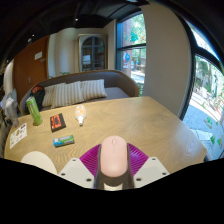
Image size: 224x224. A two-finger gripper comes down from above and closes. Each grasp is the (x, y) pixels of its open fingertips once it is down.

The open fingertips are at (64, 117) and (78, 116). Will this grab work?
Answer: No

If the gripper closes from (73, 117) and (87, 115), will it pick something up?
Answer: Yes

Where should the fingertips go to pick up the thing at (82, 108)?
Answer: [[73, 116], [88, 114]]

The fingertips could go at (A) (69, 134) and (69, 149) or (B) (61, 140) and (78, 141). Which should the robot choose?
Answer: A

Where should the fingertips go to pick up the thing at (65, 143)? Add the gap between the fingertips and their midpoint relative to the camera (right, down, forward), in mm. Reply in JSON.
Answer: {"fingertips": [[64, 135], [66, 149]], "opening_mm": 69, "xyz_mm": [-172, 112, 274]}

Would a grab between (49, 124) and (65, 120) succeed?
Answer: Yes

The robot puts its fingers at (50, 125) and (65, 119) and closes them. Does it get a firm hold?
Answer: Yes

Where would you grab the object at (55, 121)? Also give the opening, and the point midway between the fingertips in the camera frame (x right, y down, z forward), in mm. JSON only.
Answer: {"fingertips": [[50, 125], [65, 119]], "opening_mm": 90, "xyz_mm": [-269, 54, 368]}

